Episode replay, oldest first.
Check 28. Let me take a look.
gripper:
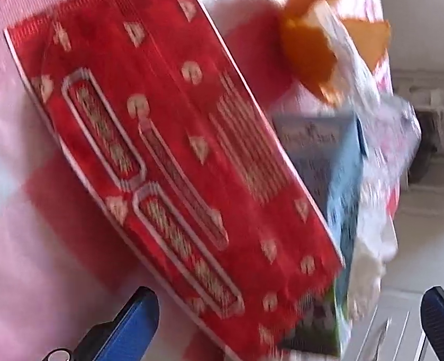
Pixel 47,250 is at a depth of 0.069 meters.
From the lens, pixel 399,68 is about 1.010 meters away.
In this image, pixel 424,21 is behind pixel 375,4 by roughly 0.588 meters.
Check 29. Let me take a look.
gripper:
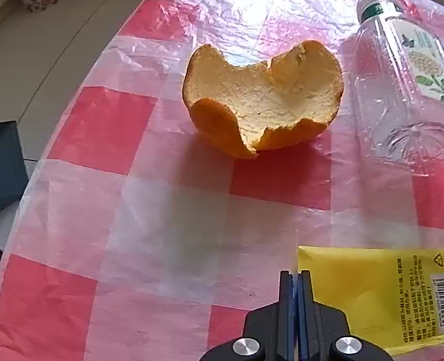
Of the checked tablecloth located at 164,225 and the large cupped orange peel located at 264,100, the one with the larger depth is the large cupped orange peel.
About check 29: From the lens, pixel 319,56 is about 0.186 meters away.
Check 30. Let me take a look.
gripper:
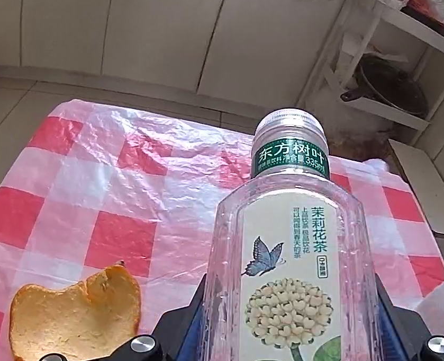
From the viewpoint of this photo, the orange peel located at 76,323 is 0.198 meters away.
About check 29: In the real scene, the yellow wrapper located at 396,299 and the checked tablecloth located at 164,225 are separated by 0.117 meters, point to point.
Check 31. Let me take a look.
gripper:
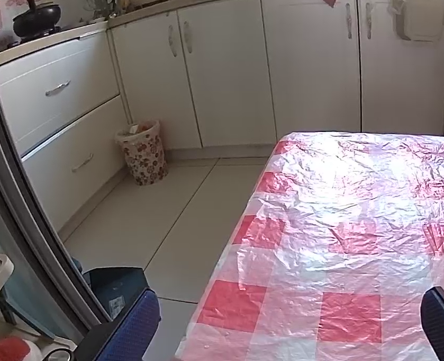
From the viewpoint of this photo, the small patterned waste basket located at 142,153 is 1.465 meters away.
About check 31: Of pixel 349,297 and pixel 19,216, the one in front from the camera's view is pixel 349,297.
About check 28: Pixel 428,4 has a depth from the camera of 0.799 meters.
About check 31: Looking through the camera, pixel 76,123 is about 1.283 meters away.
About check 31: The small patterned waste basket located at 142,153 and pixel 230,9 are 0.730 meters apart.
